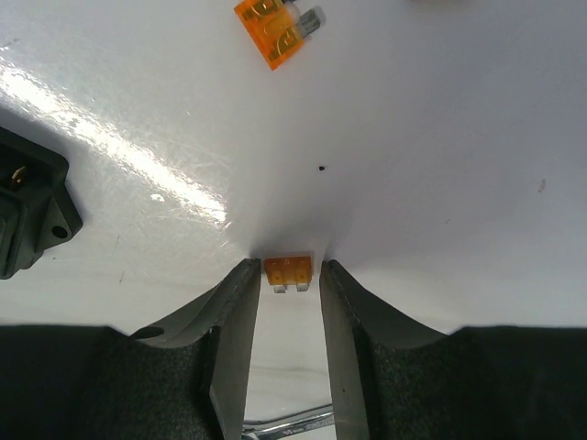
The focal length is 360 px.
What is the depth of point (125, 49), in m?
0.10
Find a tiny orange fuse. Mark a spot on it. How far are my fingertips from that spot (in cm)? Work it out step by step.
Where the fingertips would meet: pixel (282, 266), depth ≈ 14.9 cm
Tiny orange fuse: pixel (290, 270), depth ≈ 14.7 cm
Ahead = object depth - fingertip depth = 14.7 - 14.9 = -0.2 cm
Right of the fingertips ≈ 0.3 cm
Down from the fingertips ≈ 0.2 cm
Distance = sqrt(ahead^2 + right^2 + down^2) = sqrt((-0.2)^2 + 0.3^2 + 0.2^2) = 0.4 cm
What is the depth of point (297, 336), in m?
0.18
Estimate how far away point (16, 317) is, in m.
0.17
